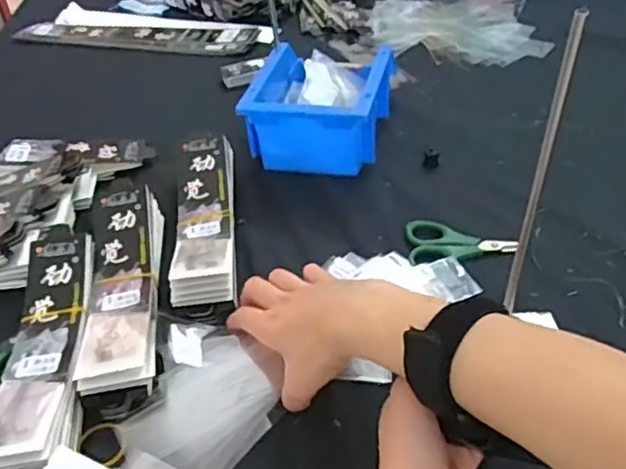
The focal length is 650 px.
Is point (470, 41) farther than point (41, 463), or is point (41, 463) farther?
point (470, 41)

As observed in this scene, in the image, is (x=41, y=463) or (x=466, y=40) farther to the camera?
(x=466, y=40)

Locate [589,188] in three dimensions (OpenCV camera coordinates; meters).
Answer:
(0.244, -0.041, 0.573)

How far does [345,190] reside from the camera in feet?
1.980

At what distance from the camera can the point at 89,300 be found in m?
0.499

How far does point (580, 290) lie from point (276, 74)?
36.1 centimetres

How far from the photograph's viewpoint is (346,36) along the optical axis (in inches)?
34.44

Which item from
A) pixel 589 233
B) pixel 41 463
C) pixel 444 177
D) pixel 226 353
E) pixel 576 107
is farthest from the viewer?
pixel 576 107

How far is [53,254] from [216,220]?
0.137 m

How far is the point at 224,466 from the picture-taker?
15.86 inches

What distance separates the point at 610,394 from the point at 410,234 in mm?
314

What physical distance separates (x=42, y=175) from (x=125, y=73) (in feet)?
1.100

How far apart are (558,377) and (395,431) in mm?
101

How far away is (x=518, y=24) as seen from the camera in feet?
2.835

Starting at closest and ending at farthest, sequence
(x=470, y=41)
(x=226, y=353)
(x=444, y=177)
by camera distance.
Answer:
1. (x=226, y=353)
2. (x=444, y=177)
3. (x=470, y=41)

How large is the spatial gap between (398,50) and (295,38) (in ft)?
0.517

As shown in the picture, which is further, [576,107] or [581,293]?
[576,107]

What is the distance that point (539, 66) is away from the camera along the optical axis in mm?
774

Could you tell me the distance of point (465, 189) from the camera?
610mm

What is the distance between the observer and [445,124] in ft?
2.316

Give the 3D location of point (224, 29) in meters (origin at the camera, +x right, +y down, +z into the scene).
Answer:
(-0.124, -0.286, 0.902)

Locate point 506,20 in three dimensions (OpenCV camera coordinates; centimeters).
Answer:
(26.3, -29.1, 88.2)

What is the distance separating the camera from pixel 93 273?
1.724 ft
